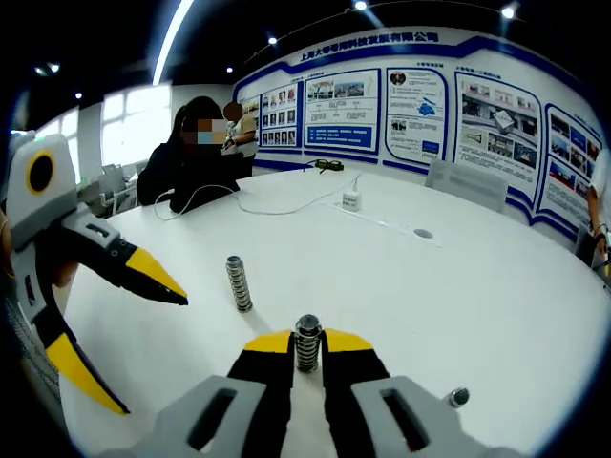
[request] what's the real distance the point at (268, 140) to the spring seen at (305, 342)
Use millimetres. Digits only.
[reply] 3711
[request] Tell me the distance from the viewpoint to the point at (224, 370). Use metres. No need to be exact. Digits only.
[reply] 0.12
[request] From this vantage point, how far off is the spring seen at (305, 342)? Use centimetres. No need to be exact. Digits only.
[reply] 10
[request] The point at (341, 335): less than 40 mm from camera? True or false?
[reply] false
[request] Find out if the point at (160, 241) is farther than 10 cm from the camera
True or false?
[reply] true
